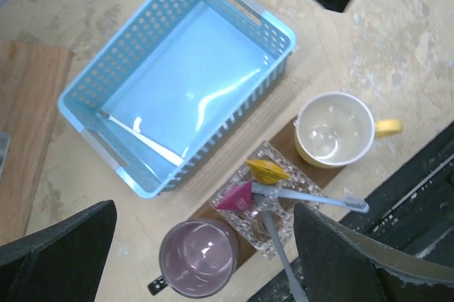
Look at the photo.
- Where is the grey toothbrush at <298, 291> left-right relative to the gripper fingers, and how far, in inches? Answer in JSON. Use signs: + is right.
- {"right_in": 3.2}
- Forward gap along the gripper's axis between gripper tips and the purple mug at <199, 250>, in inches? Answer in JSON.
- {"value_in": 4.2}
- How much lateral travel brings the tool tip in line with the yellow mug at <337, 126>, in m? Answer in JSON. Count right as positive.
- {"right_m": 0.160}
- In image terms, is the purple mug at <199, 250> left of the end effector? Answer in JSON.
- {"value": true}
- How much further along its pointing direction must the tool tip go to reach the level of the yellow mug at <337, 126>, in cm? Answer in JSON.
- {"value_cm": 20.7}
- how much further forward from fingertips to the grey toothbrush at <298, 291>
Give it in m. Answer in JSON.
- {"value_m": 0.012}
